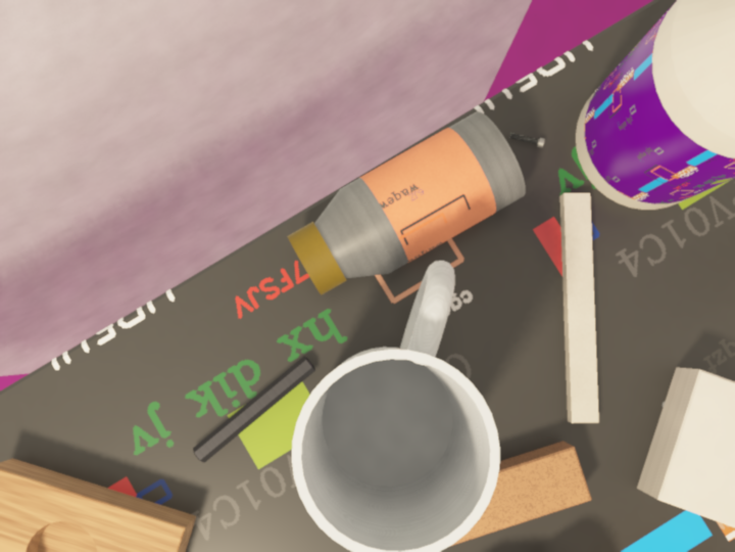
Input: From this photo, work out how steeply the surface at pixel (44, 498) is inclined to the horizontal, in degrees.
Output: 0
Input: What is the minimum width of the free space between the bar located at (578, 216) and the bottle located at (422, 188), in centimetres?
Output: 2
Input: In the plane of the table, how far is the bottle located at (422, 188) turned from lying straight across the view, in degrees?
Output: 30
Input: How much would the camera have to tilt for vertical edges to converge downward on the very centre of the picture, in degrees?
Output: 5
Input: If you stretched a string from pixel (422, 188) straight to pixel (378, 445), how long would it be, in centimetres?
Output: 12
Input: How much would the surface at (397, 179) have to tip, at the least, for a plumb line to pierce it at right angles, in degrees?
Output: 27
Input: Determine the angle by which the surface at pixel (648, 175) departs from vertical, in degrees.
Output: 0
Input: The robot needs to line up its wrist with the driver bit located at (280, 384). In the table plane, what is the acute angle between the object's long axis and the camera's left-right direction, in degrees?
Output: 40
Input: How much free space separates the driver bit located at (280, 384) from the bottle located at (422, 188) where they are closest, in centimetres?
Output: 3
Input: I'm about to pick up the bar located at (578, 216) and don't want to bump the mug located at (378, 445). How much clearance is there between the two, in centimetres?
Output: 5
